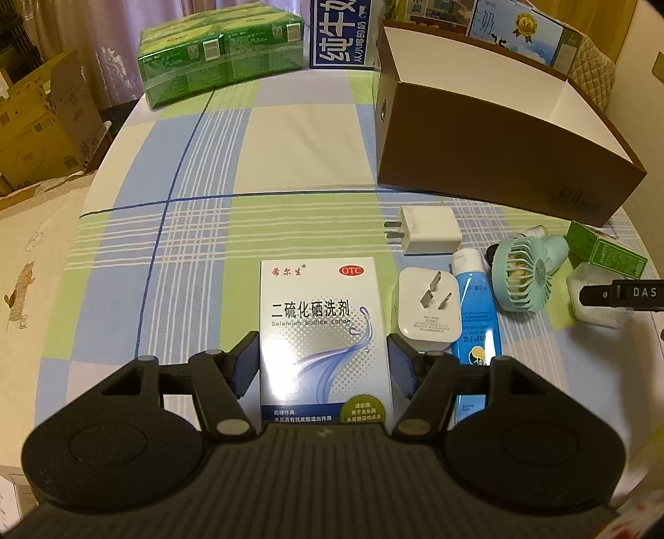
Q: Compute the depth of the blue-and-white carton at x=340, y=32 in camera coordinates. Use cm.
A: 39.9cm.
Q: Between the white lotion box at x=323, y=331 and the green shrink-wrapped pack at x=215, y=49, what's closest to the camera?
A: The white lotion box.
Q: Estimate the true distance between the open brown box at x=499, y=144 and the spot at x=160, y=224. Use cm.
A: 33.6cm.
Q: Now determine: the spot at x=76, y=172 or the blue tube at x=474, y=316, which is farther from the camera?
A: The spot at x=76, y=172.
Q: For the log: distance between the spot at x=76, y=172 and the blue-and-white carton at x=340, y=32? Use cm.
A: 96.5cm.
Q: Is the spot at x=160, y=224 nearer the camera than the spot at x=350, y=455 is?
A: No.
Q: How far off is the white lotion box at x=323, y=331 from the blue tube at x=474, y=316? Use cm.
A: 14.0cm.
